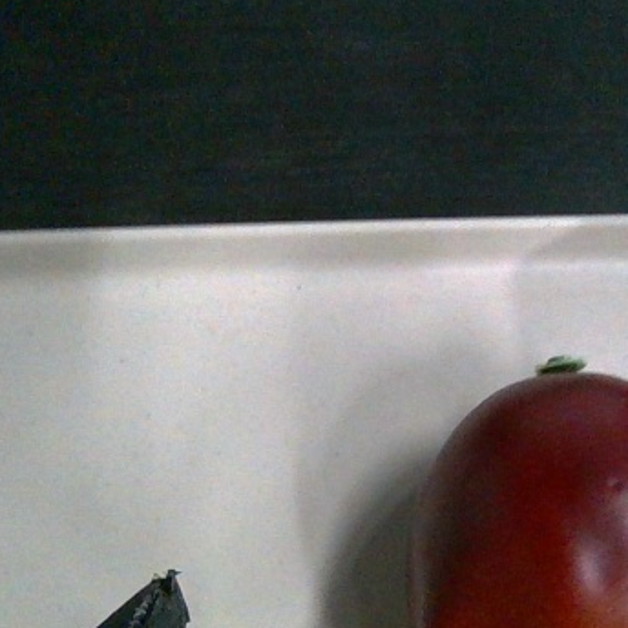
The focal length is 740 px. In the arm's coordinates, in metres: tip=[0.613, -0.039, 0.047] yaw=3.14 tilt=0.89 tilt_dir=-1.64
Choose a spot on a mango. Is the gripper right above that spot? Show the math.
Mango: pixel (614, 623)
Where the gripper would land: (466, 593)
Gap right in the image: about 0.020 m
Gap up in the image: about -0.006 m
Image right, in the arm's axes = (cos(yaw), sin(yaw)) = (cos(3.14), sin(3.14)) = (-1.000, 0.002)
Image up, in the arm's axes = (-sin(yaw), cos(yaw)) = (-0.002, -1.000)
Move = gap right * image right + gap up * image up = 0.020 * (-1.000, 0.002) + (-0.006) * (-0.002, -1.000) = (-0.020, 0.006) m
Goal = tip + move = (0.613, -0.039) + (-0.020, 0.006) = (0.593, -0.033) m
Length of the move = sqrt((-0.020)^2 + 0.006^2) = 0.021 m
Lined up (within 0.02 m)? 0.021 >= 0.02, so no
